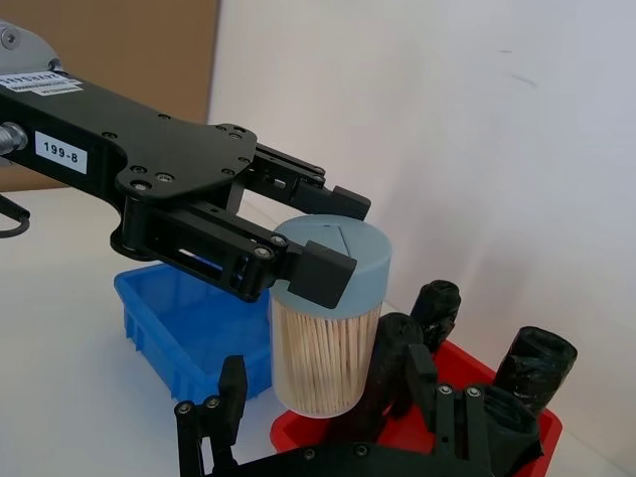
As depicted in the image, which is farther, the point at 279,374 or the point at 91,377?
the point at 91,377

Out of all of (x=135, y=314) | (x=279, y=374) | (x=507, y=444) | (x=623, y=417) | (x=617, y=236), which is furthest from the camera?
(x=623, y=417)

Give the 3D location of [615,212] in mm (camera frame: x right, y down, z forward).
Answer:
(301, -26, 397)

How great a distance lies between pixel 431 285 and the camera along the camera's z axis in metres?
0.370

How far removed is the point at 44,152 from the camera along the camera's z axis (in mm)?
138

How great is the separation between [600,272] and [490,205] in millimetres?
134

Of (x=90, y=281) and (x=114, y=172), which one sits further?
(x=90, y=281)

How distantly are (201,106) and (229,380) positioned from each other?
0.762 meters

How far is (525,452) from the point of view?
0.765ft

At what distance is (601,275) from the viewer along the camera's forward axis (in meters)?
0.415

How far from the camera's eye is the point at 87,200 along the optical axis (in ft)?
2.108

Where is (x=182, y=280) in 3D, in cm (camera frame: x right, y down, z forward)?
(-16.0, 4.9, 46.7)

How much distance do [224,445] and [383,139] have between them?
0.497 metres

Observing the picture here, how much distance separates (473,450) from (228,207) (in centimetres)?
11.6

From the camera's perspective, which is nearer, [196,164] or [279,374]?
[196,164]

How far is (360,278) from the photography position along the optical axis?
14.3 cm

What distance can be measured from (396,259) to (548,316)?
0.209m

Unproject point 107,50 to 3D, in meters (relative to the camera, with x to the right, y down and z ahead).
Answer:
(-0.342, -0.305, 0.638)

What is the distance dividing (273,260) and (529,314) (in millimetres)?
450

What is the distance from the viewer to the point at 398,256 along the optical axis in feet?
1.919

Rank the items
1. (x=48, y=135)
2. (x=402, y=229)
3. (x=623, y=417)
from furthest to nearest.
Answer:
(x=402, y=229) → (x=623, y=417) → (x=48, y=135)

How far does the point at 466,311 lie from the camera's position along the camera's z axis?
528 mm

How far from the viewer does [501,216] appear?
0.474 meters
